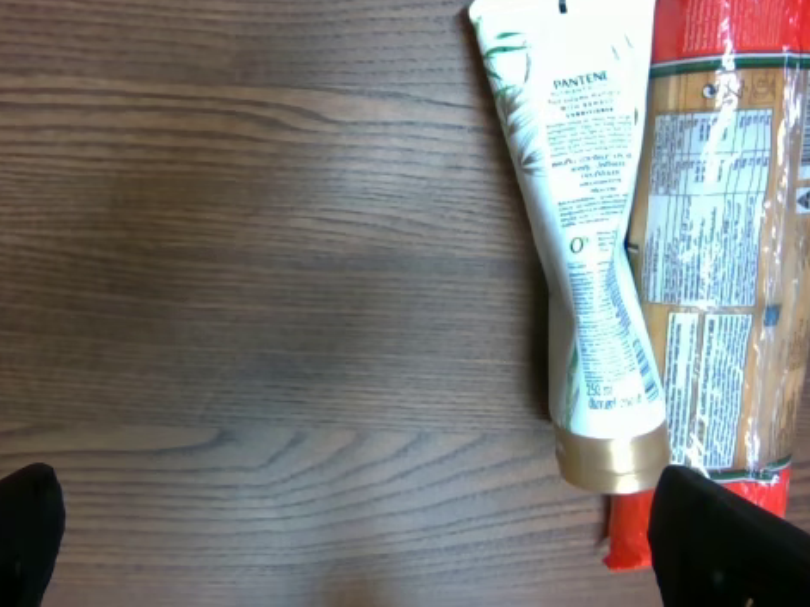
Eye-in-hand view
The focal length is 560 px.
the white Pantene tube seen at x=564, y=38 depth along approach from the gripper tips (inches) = 7
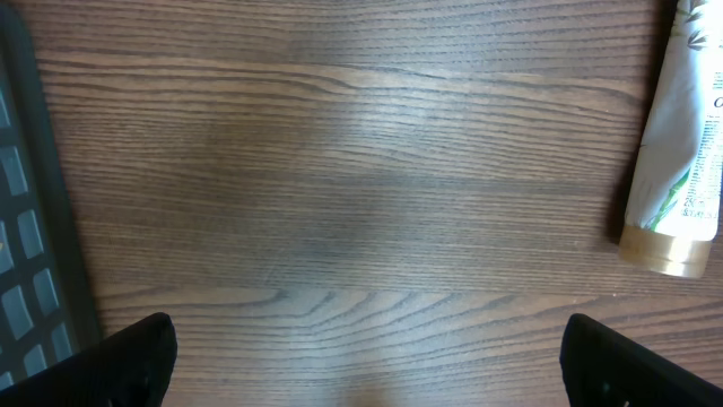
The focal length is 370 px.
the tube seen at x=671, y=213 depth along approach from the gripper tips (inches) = 6
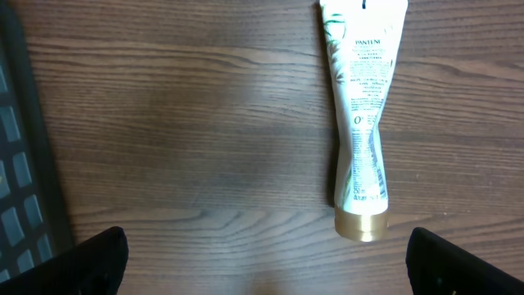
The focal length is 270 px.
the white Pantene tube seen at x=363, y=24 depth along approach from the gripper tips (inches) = 7
